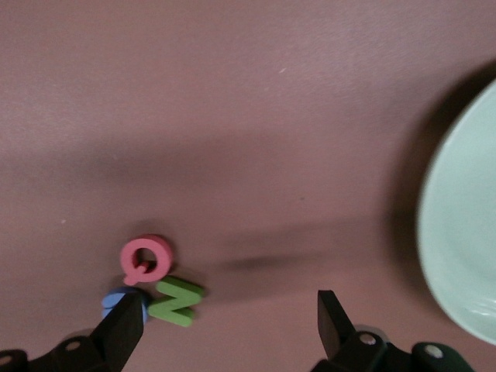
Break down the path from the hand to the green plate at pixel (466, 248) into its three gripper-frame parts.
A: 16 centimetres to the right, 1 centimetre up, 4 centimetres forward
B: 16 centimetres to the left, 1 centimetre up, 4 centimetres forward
A
